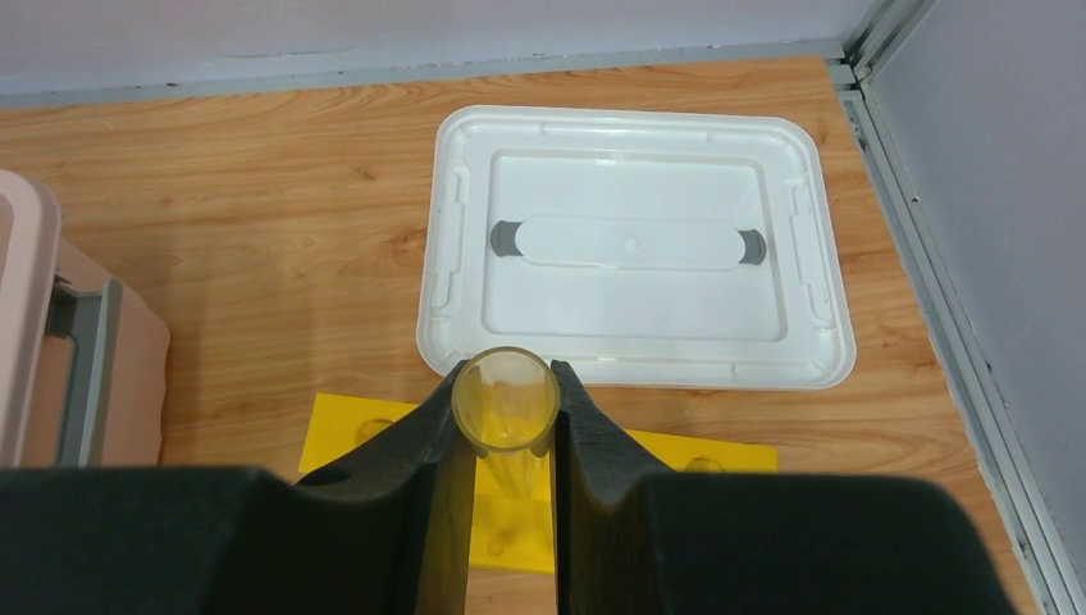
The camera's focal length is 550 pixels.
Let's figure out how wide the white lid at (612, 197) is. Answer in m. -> Approximately 0.297 metres
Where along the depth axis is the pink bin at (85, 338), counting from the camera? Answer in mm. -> Approximately 246 millimetres
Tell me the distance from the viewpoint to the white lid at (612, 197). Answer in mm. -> Approximately 420 millimetres
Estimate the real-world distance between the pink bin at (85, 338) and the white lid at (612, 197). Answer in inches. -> Approximately 12.9 inches
